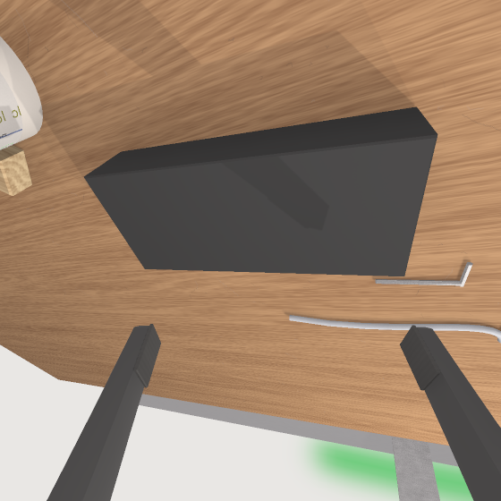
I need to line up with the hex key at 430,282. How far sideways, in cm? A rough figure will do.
right: 11 cm
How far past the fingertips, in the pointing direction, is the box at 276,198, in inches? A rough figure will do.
~2 in
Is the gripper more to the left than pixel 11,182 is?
no
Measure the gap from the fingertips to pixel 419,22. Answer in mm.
~131 mm
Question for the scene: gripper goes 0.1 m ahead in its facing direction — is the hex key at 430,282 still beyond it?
no
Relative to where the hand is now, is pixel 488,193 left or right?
right
